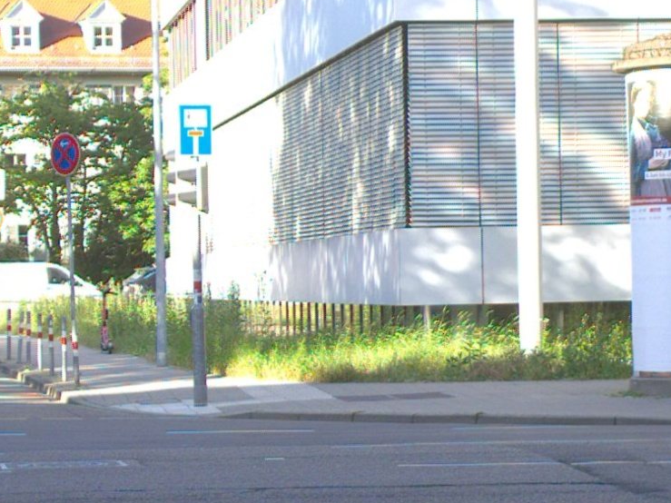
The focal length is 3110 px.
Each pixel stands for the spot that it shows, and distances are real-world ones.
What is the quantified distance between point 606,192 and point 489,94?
2.31 m

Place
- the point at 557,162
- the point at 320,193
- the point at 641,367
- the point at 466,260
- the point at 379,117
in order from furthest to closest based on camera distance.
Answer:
1. the point at 320,193
2. the point at 379,117
3. the point at 466,260
4. the point at 557,162
5. the point at 641,367

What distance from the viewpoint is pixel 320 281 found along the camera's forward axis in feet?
200

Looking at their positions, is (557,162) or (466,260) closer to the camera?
(557,162)

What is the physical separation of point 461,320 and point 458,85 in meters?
6.57

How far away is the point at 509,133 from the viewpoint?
4727 cm

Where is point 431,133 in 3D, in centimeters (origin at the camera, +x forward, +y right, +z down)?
(4753, 146, -179)

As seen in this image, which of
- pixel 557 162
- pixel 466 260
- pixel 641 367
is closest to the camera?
pixel 641 367

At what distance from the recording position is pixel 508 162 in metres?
47.2

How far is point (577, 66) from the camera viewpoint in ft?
156

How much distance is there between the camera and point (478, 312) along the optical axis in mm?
47794

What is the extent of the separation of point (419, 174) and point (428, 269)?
2296 mm

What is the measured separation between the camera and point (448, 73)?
47.2m

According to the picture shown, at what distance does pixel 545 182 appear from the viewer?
47.3 metres

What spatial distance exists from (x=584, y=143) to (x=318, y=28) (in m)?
14.0

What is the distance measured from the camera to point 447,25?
47.2 meters

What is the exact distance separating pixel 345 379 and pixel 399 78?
10.6 meters

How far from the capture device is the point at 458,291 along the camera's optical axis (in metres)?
47.0

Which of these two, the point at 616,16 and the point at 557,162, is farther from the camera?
the point at 616,16

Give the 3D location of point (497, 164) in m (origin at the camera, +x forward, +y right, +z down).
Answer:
(47.24, 2.45, -1.31)

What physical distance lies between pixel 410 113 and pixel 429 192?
7.08 feet

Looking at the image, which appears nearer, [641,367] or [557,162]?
[641,367]

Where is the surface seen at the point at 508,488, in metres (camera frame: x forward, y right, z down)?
(21.82, 1.22, 1.65)
